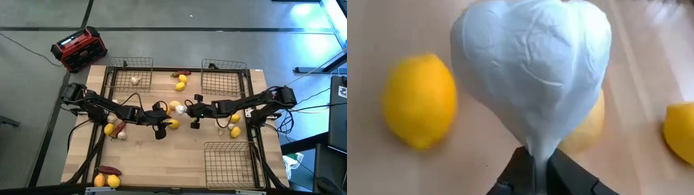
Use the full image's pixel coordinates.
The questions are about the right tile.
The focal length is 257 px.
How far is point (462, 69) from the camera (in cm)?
8.5
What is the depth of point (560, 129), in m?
0.092
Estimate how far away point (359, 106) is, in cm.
19.3
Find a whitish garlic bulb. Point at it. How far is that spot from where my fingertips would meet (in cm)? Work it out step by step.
Where the fingertips would meet: at (537, 162), depth ≈ 10.9 cm
Whitish garlic bulb: at (533, 64), depth ≈ 8.1 cm
Ahead = object depth − fingertip depth = 8.1 − 10.9 = -2.8 cm
Right of the fingertips ≈ -0.4 cm
Down from the fingertips ≈ -3.6 cm
Distance = √(ahead² + right² + down²) = √((-2.8)² + (-0.4)² + (-3.6)²) = 4.6 cm
